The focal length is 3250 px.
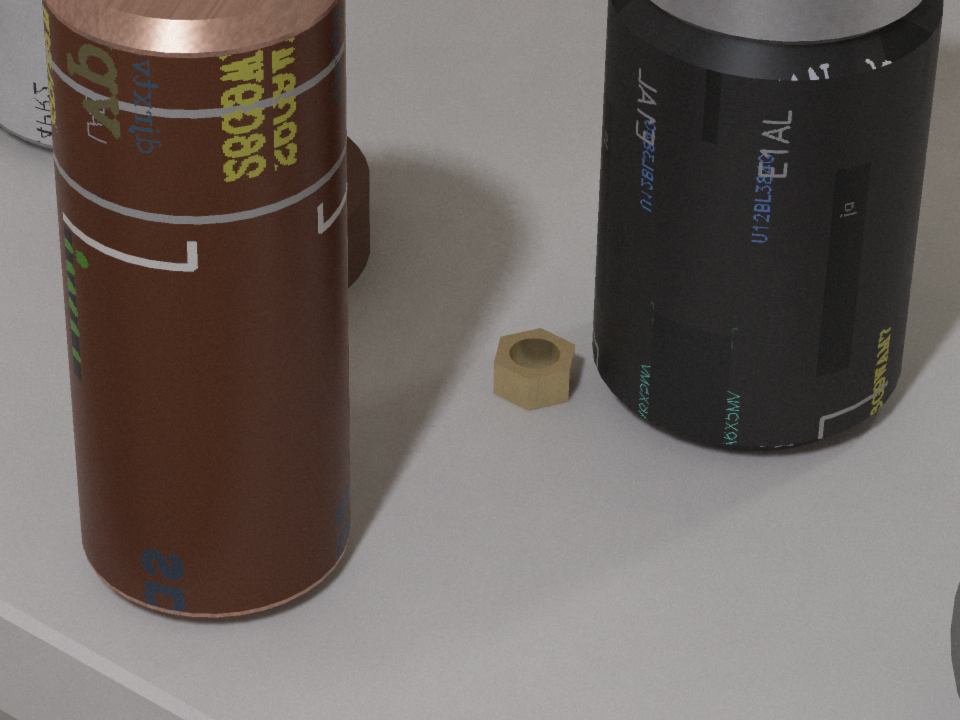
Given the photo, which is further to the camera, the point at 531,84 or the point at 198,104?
the point at 531,84

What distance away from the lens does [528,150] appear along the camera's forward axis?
0.764 m

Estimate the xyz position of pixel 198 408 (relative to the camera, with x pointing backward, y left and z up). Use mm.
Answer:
(-593, 51, -9)

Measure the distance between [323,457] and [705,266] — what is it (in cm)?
8.7

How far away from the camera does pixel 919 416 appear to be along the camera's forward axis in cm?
68.4

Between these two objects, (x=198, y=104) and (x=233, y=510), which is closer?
(x=198, y=104)

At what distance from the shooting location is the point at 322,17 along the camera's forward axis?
0.559m

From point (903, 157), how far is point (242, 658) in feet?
0.530

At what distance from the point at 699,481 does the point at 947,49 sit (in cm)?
18.6

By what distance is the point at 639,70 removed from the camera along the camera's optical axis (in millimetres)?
629

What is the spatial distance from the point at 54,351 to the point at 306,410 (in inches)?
4.38

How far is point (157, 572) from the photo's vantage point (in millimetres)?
618

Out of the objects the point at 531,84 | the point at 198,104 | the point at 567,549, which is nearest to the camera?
the point at 198,104

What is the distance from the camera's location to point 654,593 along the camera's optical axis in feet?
2.090

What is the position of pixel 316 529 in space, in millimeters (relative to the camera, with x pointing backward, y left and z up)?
(-623, 31, -32)

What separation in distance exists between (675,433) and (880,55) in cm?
9.8

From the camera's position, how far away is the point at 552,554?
0.646 meters

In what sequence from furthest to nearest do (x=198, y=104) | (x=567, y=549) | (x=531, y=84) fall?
(x=531, y=84)
(x=567, y=549)
(x=198, y=104)

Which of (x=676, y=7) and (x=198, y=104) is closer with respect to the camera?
(x=198, y=104)

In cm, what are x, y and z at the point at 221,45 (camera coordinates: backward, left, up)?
(-54.9, 4.4, 5.3)

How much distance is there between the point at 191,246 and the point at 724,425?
14.0 centimetres

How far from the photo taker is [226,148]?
56.0 centimetres

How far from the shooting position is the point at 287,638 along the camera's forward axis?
2.049 ft
